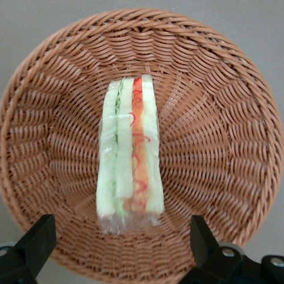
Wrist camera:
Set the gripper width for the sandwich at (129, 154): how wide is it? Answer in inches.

1.9 in

